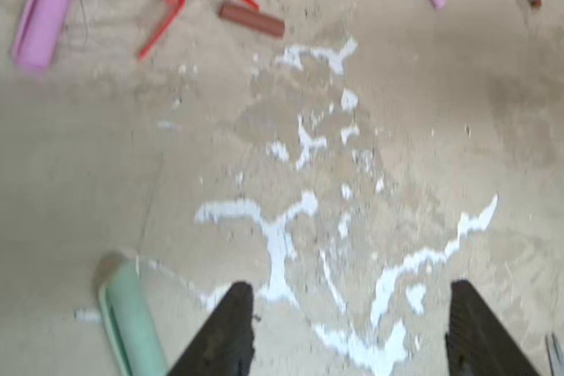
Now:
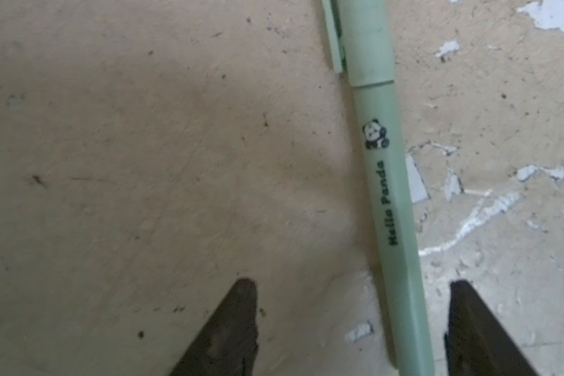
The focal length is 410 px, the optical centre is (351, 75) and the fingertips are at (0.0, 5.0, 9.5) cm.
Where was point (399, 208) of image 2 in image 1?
out of view
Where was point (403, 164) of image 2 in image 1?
out of view
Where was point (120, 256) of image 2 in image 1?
out of view
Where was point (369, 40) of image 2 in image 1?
out of view
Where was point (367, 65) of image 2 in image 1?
out of view
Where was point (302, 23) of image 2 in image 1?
[104, 375]
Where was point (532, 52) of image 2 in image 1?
[268, 319]
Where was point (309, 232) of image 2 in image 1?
out of view
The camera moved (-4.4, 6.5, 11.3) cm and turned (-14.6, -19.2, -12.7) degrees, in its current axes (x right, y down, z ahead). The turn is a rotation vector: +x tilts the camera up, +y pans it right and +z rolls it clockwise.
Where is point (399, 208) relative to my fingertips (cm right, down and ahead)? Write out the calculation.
Match in image 1: out of view, so can't triangulate
Estimated depth ≈ 11.0 cm
Right of the camera ≈ 1.3 cm
Down from the camera ≈ 3.3 cm
From the fingertips = (right, down, depth) − fingertips = (1.3, 3.3, 11.0) − (0.0, 5.0, 9.5) = (1.3, -1.7, 1.5) cm
Would closing now pinch that exact spot? no
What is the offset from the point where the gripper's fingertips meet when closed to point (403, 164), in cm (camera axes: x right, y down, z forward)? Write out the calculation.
Match in image 1: out of view, so can't triangulate
Estimated depth ≈ 11.2 cm
Right of the camera = (x − centre x) × depth ÷ focal length = (403 − 351) × 11.2 ÷ 410 = 1.4 cm
Down from the camera = (y − centre y) × depth ÷ focal length = (164 − 75) × 11.2 ÷ 410 = 2.4 cm
From the fingertips = (right, down, depth) − fingertips = (1.4, 2.4, 11.2) − (0.0, 5.0, 9.5) = (1.4, -2.6, 1.7) cm
Would closing now pinch that exact spot? no
